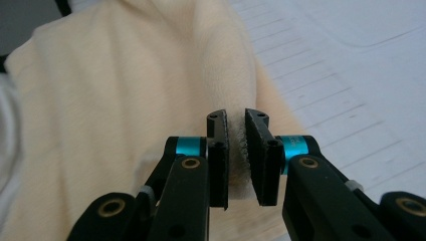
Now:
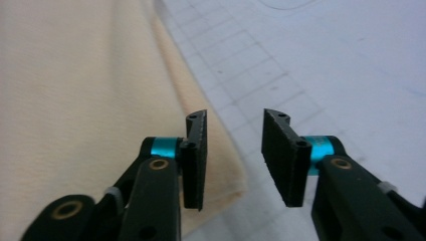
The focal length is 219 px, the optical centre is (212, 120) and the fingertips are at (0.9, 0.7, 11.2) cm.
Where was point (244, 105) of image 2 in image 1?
[326, 129]
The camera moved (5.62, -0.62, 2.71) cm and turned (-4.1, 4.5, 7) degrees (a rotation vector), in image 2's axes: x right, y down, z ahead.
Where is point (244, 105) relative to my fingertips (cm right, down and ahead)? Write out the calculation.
Match in image 1: (326, 129)
Lens distortion: small
Corrected for the turn = (326, 129) rotated by (4.1, -4.5, -7) degrees = (304, 101)
Shift in x = 304 - 244 = 60 px
Pixels from centre = 304 - 212 = 92 px
Depth = (focal length * move right - pixels from centre * move ahead) / shift = (219 * 5.62 - 92 * 2.71) / 60 = (1230.78 - 249.32) / 60 = 981.46 / 60 = 16.4 cm
Right of the camera = (x - centre x) * depth / focal length = (244 - 212) * 16.4 / 219 = 2.4 cm
Down from the camera = (y - centre y) * depth / focal length = (105 - 120) * 16.4 / 219 = -1.1 cm
Offset = (right, down, depth) - fingertips = (2.4, -1.1, 16.4) - (0.9, 0.7, 11.2) = (1.5, -1.8, 5.2) cm
Is that point where the fingertips would close? no
